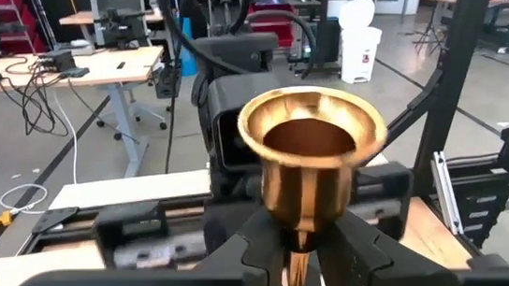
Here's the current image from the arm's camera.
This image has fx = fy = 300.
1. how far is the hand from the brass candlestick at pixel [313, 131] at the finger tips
Distance is 3.5 cm.
